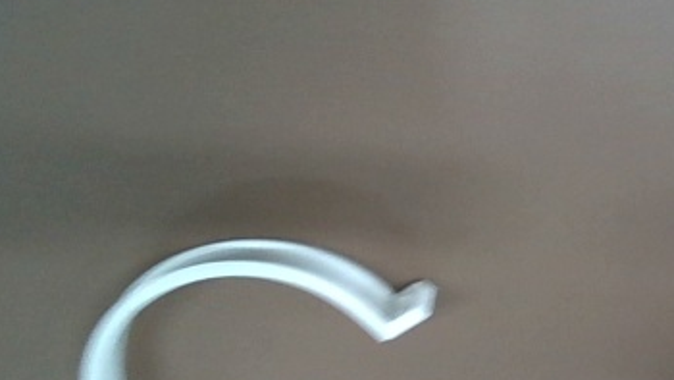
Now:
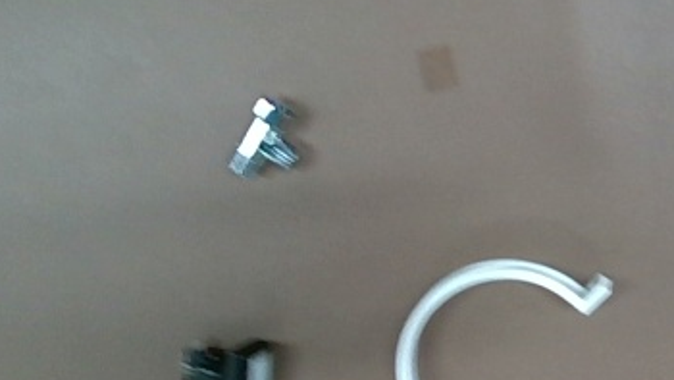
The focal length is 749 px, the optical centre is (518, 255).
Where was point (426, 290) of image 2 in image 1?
[136, 275]
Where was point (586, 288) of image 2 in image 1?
[395, 298]
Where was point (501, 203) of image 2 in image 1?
[272, 155]
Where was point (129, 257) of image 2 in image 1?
out of view
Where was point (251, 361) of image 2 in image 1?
out of view
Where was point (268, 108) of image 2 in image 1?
out of view
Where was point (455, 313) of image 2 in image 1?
[186, 307]
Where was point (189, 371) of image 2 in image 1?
out of view
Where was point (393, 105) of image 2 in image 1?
out of view
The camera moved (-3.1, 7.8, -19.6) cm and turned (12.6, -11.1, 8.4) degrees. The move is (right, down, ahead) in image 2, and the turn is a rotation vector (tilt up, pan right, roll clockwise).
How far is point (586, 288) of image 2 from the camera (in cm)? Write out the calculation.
Same point in image 1: (395, 298)
Lens distortion: small
Without the rotation = (395, 298) rotated by (-12.6, 11.1, -8.4) degrees = (559, 474)
Parallax in y = 474 − 288 = 186 px
Pixels from centre = 474 − 255 = 219 px
Depth = (focal length × move down − pixels from centre × move ahead) ÷ parallax = (749 × 7.8 − 219 × (-19.6)) ÷ 186 = (5842.2 − (-4292.4)) ÷ 186 = 10134.6 ÷ 186 = 54.5 cm
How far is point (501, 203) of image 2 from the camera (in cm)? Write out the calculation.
Same point in image 1: (272, 155)
Lens distortion: small
Without the rotation = (272, 155) rotated by (-12.6, 11.1, -8.4) degrees = (426, 346)
Parallax in y = 346 − 203 = 143 px
Pixels from centre = 346 − 255 = 91 px
Depth = (focal length × move down − pixels from centre × move ahead) ÷ parallax = (749 × 7.8 − 91 × (-19.6)) ÷ 143 = (5842.2 − (-1783.6)) ÷ 143 = 7625.8 ÷ 143 = 53.3 cm
